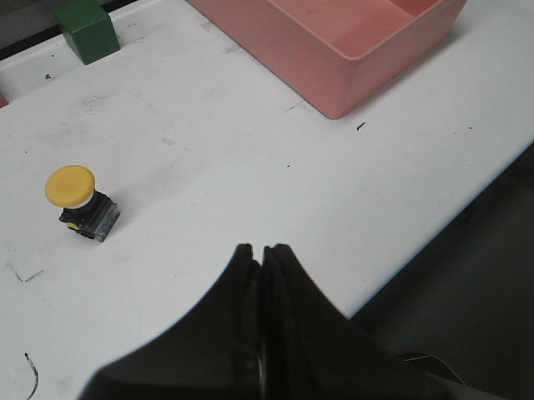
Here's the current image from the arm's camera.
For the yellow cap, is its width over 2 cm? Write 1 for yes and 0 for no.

1

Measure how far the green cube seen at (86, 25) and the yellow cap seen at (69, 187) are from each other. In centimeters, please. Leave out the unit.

22.9

